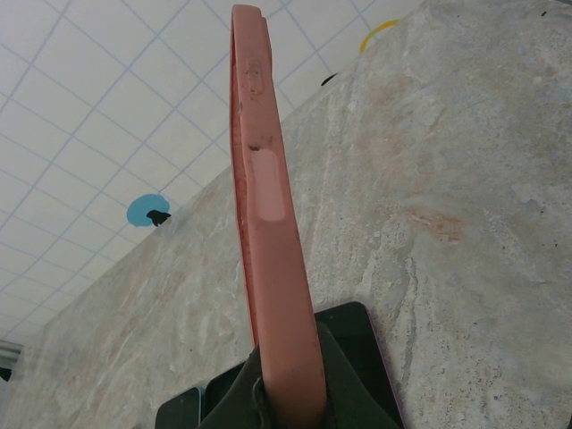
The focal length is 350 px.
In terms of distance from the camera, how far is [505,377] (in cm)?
19.1

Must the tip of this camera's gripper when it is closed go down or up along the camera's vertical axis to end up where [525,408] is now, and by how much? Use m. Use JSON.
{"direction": "down", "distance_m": 0.065}

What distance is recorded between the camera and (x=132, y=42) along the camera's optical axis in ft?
1.446

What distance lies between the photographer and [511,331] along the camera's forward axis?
0.199 m

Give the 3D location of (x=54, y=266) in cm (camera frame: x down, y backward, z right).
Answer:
(10.3, -68.6, -46.6)

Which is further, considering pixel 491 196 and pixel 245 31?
pixel 491 196

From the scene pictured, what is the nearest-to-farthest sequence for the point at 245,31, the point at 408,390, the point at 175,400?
the point at 245,31
the point at 408,390
the point at 175,400

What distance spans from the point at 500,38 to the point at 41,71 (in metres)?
0.531

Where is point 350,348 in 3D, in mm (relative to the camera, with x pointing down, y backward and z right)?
(95, -249, 44)

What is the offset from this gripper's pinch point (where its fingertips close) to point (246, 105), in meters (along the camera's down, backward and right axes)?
(-0.064, 0.002, -0.013)

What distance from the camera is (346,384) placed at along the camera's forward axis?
62 mm

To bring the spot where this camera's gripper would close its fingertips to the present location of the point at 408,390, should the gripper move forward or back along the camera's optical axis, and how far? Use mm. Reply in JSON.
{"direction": "forward", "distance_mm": 125}

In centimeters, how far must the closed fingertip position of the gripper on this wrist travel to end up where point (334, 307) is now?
19.1

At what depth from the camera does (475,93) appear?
30.3 cm

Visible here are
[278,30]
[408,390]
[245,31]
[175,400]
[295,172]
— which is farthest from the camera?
[278,30]

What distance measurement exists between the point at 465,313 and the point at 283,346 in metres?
0.197

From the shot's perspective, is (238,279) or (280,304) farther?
(238,279)

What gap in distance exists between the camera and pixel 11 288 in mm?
707

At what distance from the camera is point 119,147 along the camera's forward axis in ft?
1.753

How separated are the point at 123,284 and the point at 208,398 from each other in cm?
35.4

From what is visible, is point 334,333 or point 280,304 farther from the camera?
point 334,333

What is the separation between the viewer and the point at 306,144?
1.455ft

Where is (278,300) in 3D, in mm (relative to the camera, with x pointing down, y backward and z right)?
(16, -67, -2)

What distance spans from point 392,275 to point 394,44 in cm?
30.4

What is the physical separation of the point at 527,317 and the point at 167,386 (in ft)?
1.153

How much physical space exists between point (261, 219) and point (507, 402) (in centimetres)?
19.3

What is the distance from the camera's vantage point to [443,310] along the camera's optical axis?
0.230 metres
